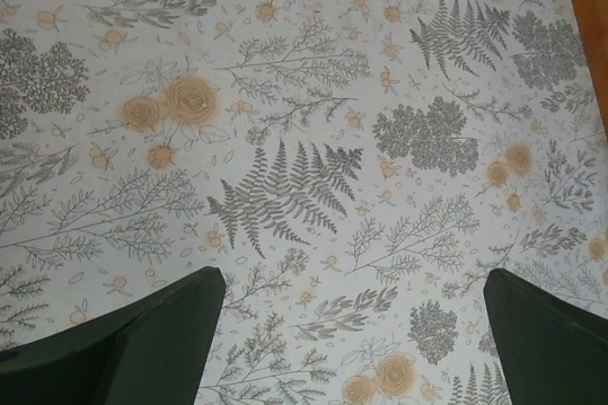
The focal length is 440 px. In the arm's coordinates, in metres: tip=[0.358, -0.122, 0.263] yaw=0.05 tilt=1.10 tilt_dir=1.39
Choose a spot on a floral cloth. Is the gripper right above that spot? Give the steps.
Floral cloth: pixel (357, 126)
Where the gripper would land: (236, 287)
Offset right in the image: about 0.108 m
Offset up in the image: about 0.161 m
Image right, in the arm's axes = (cos(yaw), sin(yaw)) = (cos(0.05), sin(0.05)) = (0.999, 0.050)
Image up, in the arm's axes = (-sin(yaw), cos(yaw)) = (-0.050, 0.999)
Move = offset right * image right + offset up * image up = 0.108 * (0.999, 0.050) + 0.161 * (-0.050, 0.999) = (0.100, 0.166) m
Goal = tip + move = (0.358, -0.122) + (0.100, 0.166) = (0.458, 0.044) m
Distance to move = sqrt(0.100^2 + 0.166^2) = 0.194 m
Lined up (within 0.02 m)? 0.194 >= 0.02, so no
